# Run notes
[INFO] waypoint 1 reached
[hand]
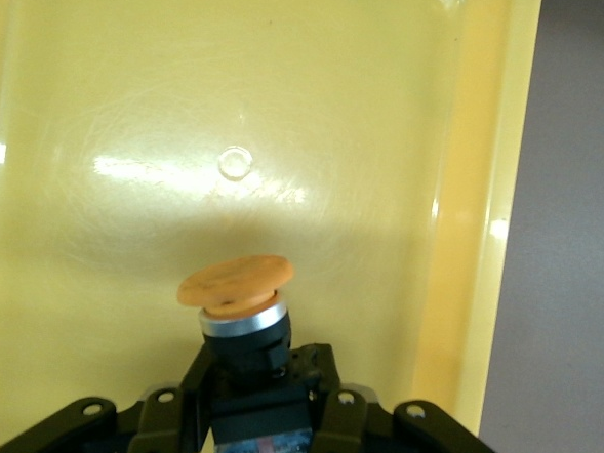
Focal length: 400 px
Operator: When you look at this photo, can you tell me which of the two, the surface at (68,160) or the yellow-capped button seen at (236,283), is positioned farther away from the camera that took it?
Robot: The surface at (68,160)
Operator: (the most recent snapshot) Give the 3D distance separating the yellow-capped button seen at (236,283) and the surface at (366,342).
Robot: 106 mm
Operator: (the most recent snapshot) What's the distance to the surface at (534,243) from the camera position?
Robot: 229 mm
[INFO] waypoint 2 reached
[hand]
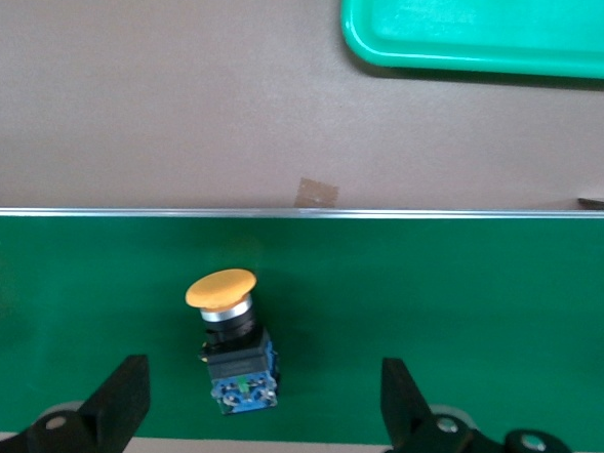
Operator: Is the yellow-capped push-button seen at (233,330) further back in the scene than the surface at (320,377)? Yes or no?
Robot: No
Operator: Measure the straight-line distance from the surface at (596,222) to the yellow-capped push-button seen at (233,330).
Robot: 208 mm
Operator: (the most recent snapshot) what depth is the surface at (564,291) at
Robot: 231 mm
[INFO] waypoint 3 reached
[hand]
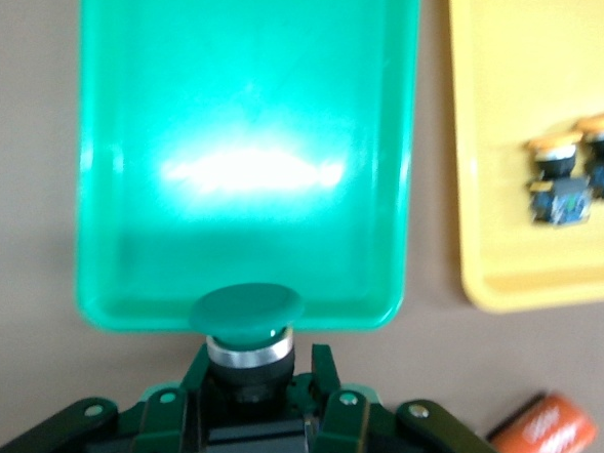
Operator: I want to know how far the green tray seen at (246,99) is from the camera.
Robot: 319 mm
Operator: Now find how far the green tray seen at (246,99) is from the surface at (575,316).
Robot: 369 mm
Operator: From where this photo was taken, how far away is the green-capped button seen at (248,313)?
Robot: 135 mm
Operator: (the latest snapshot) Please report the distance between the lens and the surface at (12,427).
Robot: 306 mm
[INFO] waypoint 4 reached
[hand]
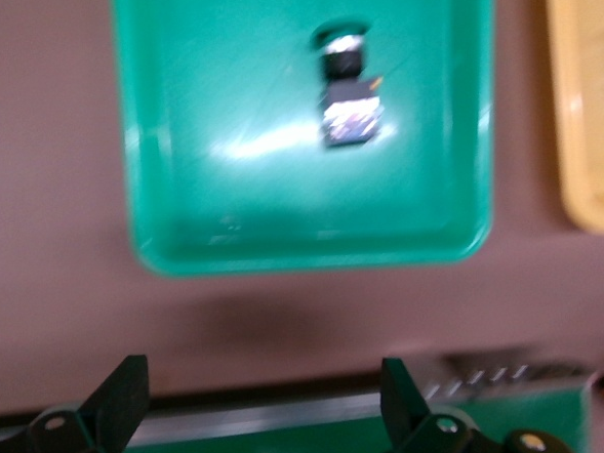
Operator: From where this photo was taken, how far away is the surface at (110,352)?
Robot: 303 mm
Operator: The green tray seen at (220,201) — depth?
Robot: 294 mm
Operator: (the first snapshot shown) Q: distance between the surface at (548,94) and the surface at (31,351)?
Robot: 301 mm
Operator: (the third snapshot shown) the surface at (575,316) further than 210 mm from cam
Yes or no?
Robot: Yes
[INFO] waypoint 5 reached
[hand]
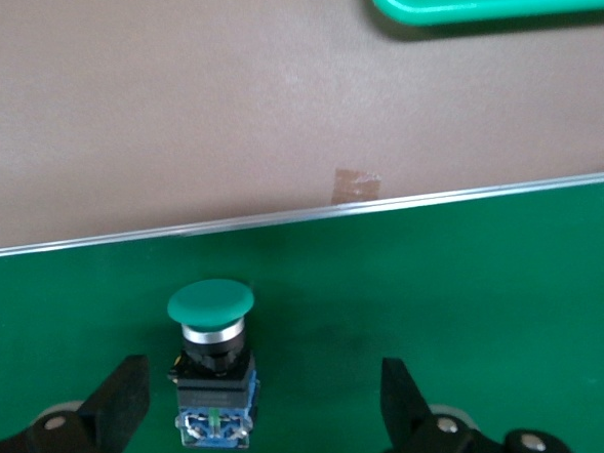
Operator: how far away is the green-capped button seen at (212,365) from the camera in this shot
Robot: 178 mm
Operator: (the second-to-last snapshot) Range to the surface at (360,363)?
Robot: 315 mm
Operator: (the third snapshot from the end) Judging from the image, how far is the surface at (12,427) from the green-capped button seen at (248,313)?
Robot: 299 mm
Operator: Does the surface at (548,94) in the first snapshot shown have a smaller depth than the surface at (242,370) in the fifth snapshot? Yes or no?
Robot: No
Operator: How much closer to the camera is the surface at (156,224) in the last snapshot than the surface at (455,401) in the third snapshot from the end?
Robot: 104 mm
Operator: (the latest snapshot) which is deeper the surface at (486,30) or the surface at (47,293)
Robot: The surface at (486,30)
